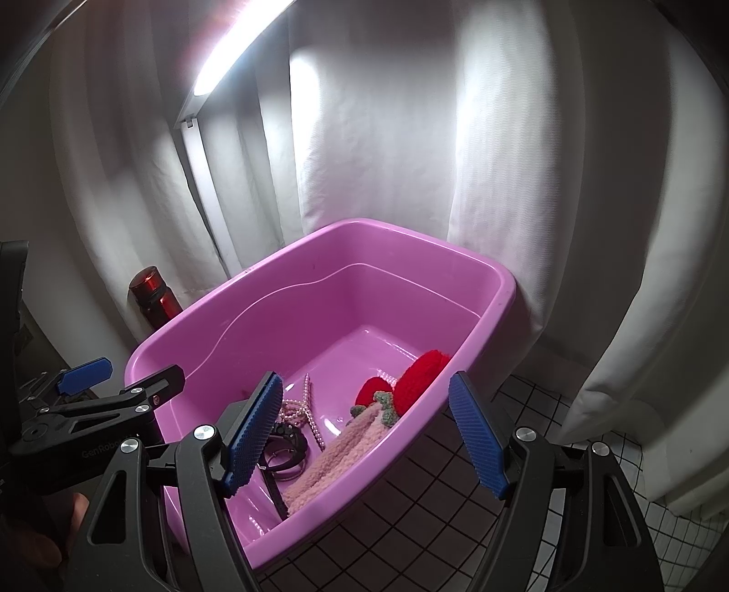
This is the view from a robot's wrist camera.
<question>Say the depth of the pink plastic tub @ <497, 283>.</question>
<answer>9.8 inches</answer>
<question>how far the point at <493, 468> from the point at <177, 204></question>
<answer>20.8 inches</answer>
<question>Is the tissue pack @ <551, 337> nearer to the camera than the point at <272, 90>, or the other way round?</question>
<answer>no tissue pack in this image</answer>
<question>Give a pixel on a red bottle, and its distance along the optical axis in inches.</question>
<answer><153, 298>, 14.5 inches</answer>
